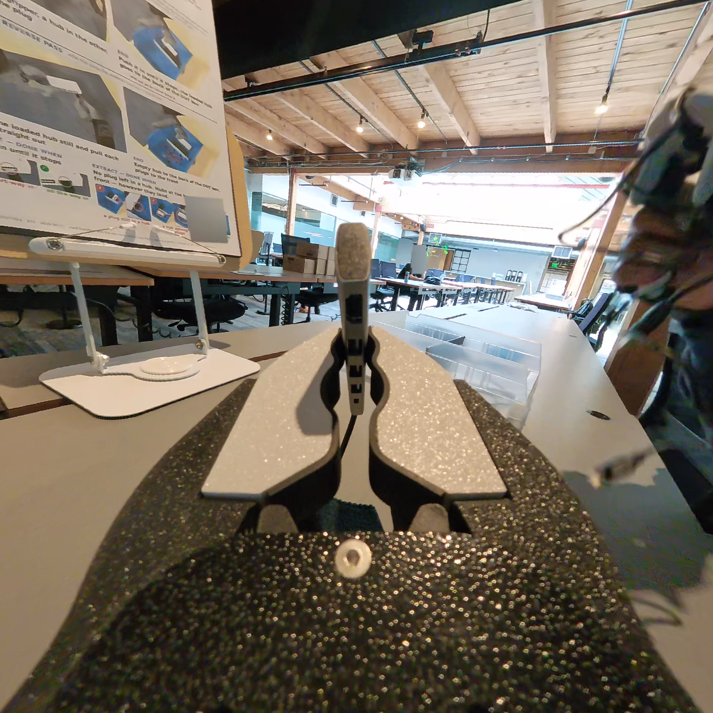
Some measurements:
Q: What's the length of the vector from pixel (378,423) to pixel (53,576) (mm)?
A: around 227 millimeters
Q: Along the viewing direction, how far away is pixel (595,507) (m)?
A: around 0.299 meters
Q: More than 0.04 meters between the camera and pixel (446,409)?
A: yes
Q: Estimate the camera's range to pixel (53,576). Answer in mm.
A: around 170 millimeters
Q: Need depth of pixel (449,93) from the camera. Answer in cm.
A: around 412.1 centimeters
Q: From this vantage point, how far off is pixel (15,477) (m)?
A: around 0.226 meters
